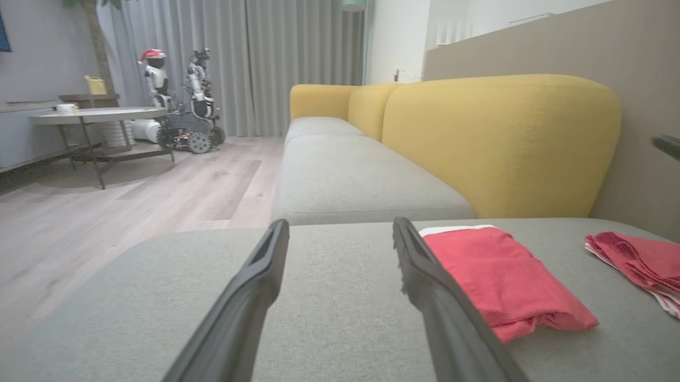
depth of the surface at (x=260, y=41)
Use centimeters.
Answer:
Approximately 333.4 cm.
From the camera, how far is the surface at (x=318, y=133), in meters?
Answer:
It's about 1.744 m away.
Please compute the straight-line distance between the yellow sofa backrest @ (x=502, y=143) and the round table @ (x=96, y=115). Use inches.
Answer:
About 83.3 in.
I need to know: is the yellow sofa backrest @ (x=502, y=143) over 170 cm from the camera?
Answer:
no
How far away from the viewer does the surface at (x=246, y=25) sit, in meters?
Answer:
I'd say 3.256 m.
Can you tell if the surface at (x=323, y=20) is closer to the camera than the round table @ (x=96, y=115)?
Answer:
no
